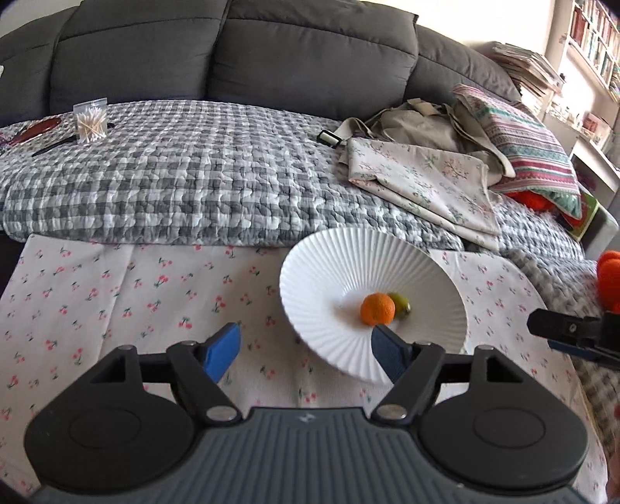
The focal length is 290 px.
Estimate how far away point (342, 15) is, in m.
0.616
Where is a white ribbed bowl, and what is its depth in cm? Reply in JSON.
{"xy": [328, 273], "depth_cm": 33.4}
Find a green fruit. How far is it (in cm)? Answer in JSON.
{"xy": [401, 303], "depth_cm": 31.7}
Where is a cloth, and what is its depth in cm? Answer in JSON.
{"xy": [440, 186], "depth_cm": 51.2}
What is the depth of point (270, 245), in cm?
36.1
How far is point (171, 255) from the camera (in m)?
0.326
